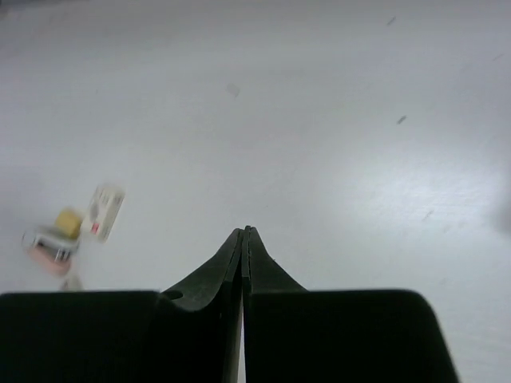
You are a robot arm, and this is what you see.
**How far must you still advance to be level with the yellow block?
1: 1.9 inches 2: 3.2 inches 3: 5.3 inches**
3

**Which way, and how far, should the hand shift sideways to be centered on the yellow block?
1: right: 8.7 inches 2: left: 8.7 inches**
2

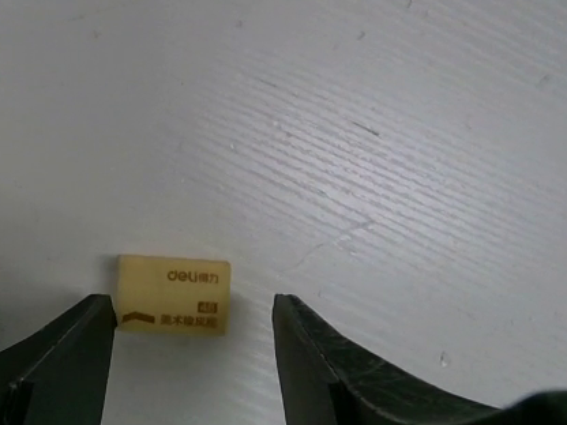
**Which way, and how far, should the hand shift sideways to be centered on the small yellow eraser?**
left: 0.3 inches

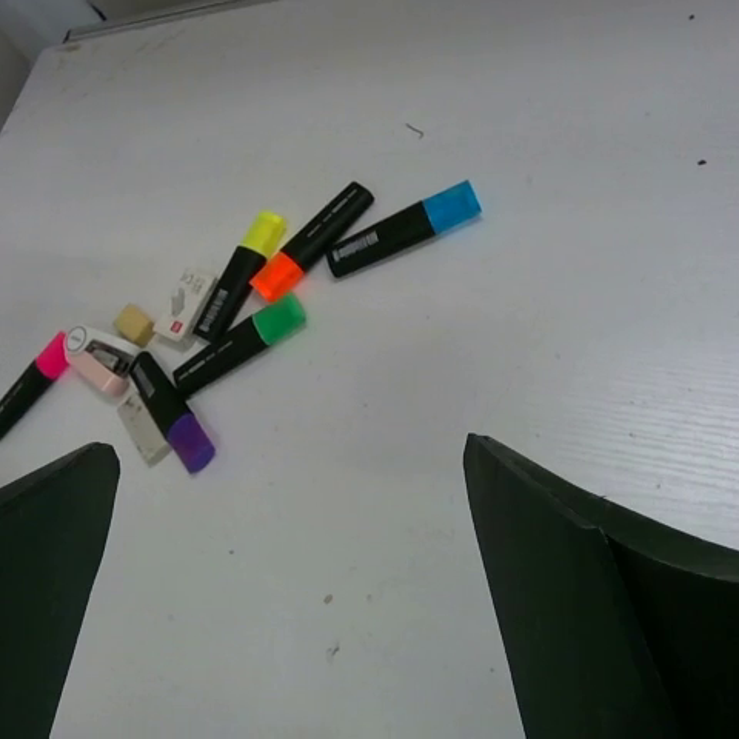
**Which way, and how far, should the hand shift sideways to be centered on the green-capped marker seen at (271, 324)?
1: right: 0.8 inches 2: left: 0.8 inches**
2

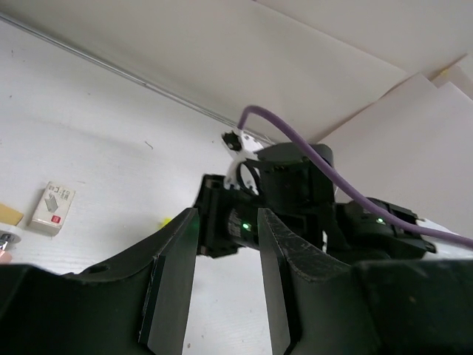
**Which way, and how far, should the hand shift sideways to be centered on the small white boxed eraser?
1: left: 8.0 inches 2: right: 8.0 inches**
1

